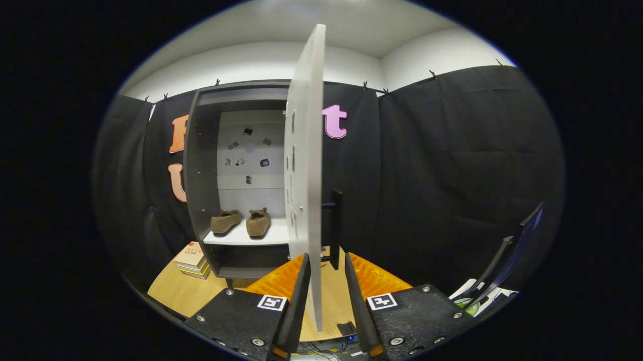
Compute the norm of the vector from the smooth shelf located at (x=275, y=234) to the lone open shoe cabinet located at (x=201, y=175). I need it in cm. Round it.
Roughly 40 centimeters.
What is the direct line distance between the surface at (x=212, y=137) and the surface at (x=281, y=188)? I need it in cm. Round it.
Roughly 45 centimeters.
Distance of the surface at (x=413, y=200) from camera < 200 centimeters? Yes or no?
yes
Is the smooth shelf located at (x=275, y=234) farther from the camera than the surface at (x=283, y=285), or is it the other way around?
I'd go with the smooth shelf located at (x=275, y=234).
